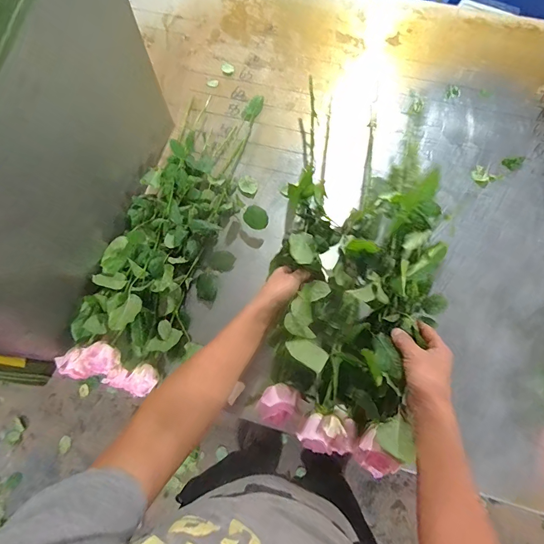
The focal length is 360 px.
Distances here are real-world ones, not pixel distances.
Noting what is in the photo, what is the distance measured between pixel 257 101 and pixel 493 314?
601mm

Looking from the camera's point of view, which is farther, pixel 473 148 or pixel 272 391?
pixel 473 148

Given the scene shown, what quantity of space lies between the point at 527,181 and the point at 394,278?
36.9 cm

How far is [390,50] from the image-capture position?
78.8cm

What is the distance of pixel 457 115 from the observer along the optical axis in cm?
72.2

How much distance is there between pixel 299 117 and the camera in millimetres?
733

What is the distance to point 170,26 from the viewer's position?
0.81 meters

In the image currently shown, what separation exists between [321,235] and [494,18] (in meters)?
0.70

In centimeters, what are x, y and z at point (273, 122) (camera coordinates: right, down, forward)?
(0.3, -30.6, 72.9)

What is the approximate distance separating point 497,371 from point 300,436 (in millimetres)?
344

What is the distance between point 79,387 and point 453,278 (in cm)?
137.3

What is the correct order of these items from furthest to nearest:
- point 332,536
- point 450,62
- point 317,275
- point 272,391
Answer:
point 450,62 > point 317,275 > point 272,391 > point 332,536

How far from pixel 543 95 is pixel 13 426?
1897mm

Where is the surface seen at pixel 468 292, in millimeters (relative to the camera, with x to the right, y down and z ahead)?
(336, 36, 613)

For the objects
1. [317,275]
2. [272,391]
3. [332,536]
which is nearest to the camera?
[332,536]

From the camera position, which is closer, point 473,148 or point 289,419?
point 289,419

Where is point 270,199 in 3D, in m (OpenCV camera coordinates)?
(-0.003, -0.137, 0.679)

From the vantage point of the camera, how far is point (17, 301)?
453mm

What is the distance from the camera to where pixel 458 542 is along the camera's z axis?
1.167 feet

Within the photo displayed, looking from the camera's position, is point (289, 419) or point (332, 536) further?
point (289, 419)

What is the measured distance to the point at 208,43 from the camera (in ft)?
2.62

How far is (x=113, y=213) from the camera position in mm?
610

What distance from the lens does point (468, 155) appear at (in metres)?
0.70
